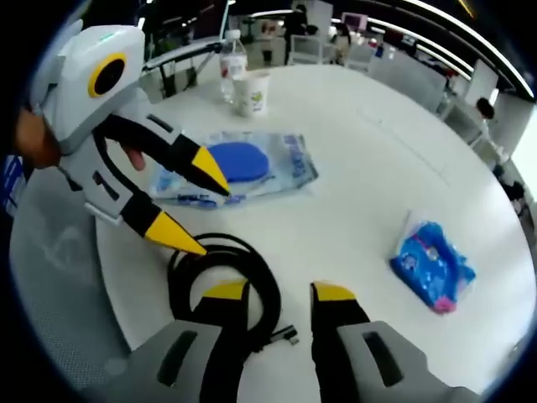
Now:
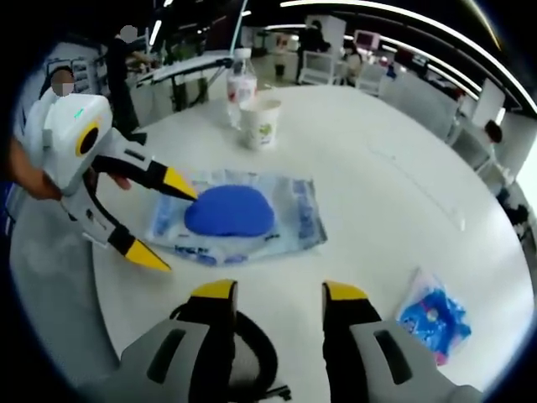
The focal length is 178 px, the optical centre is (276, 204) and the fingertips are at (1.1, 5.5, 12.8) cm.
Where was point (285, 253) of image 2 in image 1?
[281, 191]
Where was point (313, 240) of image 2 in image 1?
[305, 178]
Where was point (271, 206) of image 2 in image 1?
[265, 155]
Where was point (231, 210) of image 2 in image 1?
[229, 160]
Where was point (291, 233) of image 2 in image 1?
[285, 174]
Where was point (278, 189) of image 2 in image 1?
[271, 142]
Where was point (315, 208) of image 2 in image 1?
[307, 154]
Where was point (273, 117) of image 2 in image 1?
[263, 85]
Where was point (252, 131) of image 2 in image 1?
[244, 99]
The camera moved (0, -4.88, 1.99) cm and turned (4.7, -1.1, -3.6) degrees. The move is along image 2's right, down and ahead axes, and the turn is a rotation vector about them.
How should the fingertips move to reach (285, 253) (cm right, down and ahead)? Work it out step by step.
Match in image 1: (281, 191)
Lens distortion: small
Without the rotation = (281, 191) rotated by (-4.7, 1.1, 3.6) degrees = (285, 206)
Shift in y = 206 − 253 = -47 px
Pixels from centre = 206 − 204 = 2 px
Depth = (focal length × move down − pixels from centre × move ahead) / shift = (178 × (-4.88) − 2 × 1.99) / (-47) = (-868.64 − 3.98) / (-47) = -872.62 / (-47) = 18.6 cm
Right of the camera = (x − centre x) × depth / focal length = (285 − 276) × 18.6 / 178 = 0.9 cm
Down from the camera = (y − centre y) × depth / focal length = (253 − 204) × 18.6 / 178 = 5.1 cm
From the fingertips = (right, down, depth) − fingertips = (0.9, 5.1, 18.6) − (1.1, 5.5, 12.8) = (-0.2, -0.4, 5.8) cm
Between the fingers? no
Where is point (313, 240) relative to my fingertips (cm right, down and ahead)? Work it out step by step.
Match in image 1: (305, 178)
Lens distortion: small
Without the rotation = (305, 178) rotated by (-4.7, 1.1, 3.6) degrees = (309, 195)
Shift in y = 195 − 240 = -45 px
Pixels from centre = 195 − 204 = -9 px
Depth = (focal length × move down − pixels from centre × move ahead) / shift = (178 × (-4.88) − (-9) × 1.99) / (-45) = (-868.64 − (-17.91)) / (-45) = -850.73 / (-45) = 18.9 cm
Right of the camera ≈ 4.0 cm
Down from the camera ≈ 4.0 cm
From the fingertips = (right, down, depth) − fingertips = (4.0, 4.0, 18.9) − (1.1, 5.5, 12.8) = (2.9, -1.5, 6.1) cm
Between the fingers? no
